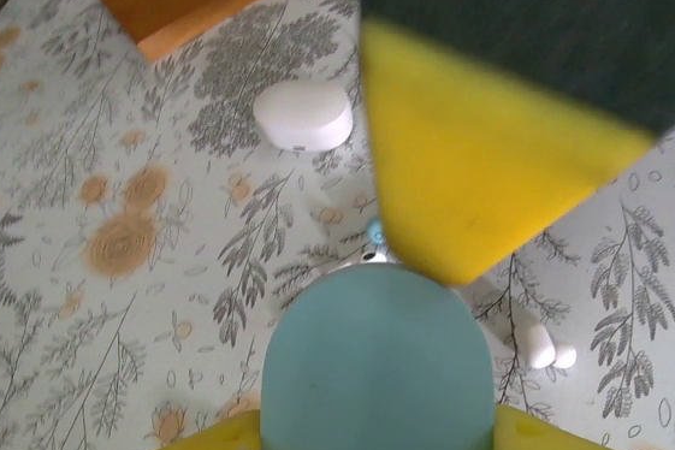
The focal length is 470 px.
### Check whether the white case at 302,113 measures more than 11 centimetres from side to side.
No.

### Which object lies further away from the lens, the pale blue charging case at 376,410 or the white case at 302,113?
The white case.

